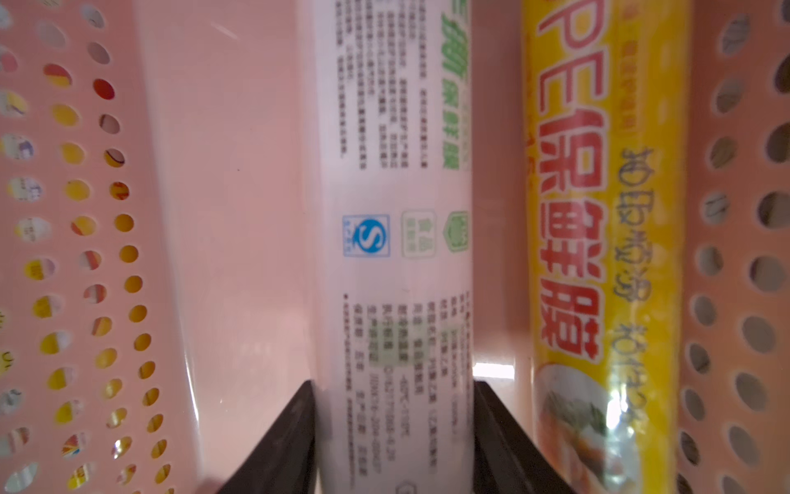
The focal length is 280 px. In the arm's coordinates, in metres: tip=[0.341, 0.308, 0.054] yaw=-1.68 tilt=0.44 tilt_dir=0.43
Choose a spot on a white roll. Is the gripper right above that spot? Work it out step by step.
White roll: pixel (396, 256)
Where the gripper would land: (391, 401)
Offset right in the image ≈ 0.005 m
Offset up in the image ≈ 0.049 m
Image right, in the arm's axes = (cos(yaw), sin(yaw)) = (cos(-1.68), sin(-1.68)) = (-0.109, -0.994)
Image up, in the arm's axes = (-sin(yaw), cos(yaw)) = (0.994, -0.109)
Move = offset right × image right + offset up × image up = 0.005 × (-0.109, -0.994) + 0.049 × (0.994, -0.109) = (0.048, -0.010) m
Target = tip + move = (0.341, 0.308) + (0.048, -0.010) = (0.389, 0.298) m
Distance to move = √(0.048² + (-0.010)²) = 0.049 m
Lined up (within 0.02 m)? 0.049 ≥ 0.02, so no
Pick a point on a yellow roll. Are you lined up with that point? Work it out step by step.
Yellow roll: pixel (598, 213)
Where the gripper would land: (391, 401)
Offset right in the image ≈ 0.060 m
Offset up in the image ≈ 0.060 m
Image right, in the arm's axes = (cos(yaw), sin(yaw)) = (cos(-1.68), sin(-1.68)) = (-0.109, -0.994)
Image up, in the arm's axes = (-sin(yaw), cos(yaw)) = (0.994, -0.109)
Move = offset right × image right + offset up × image up = 0.060 × (-0.109, -0.994) + 0.060 × (0.994, -0.109) = (0.053, -0.066) m
Target = tip + move = (0.341, 0.308) + (0.053, -0.066) = (0.394, 0.242) m
Distance to move = √(0.053² + (-0.066)²) = 0.085 m
Lined up (within 0.02 m)? 0.085 ≥ 0.02, so no
